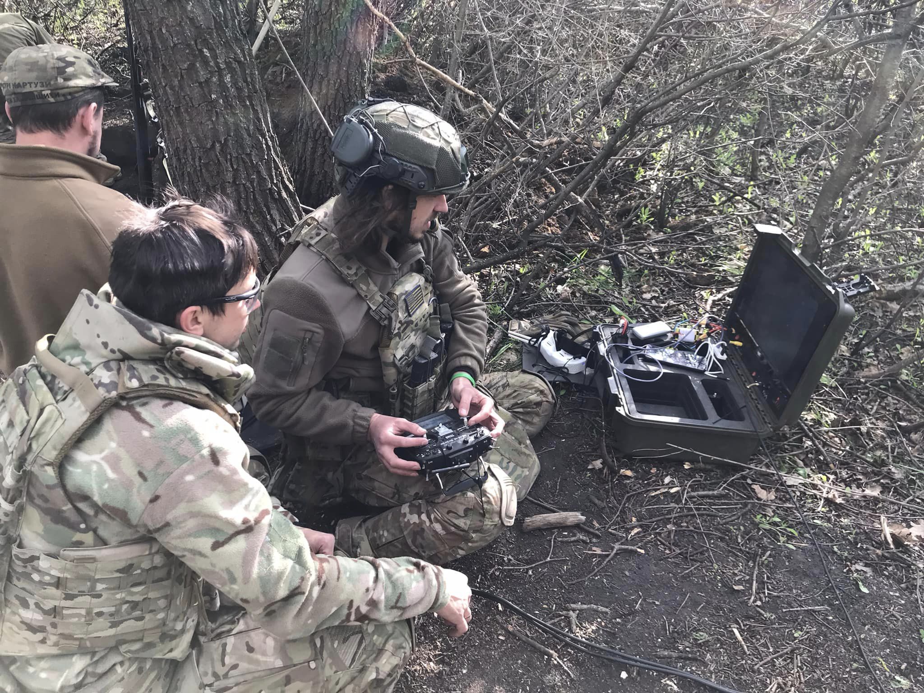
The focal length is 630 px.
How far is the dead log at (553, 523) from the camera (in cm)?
340.2
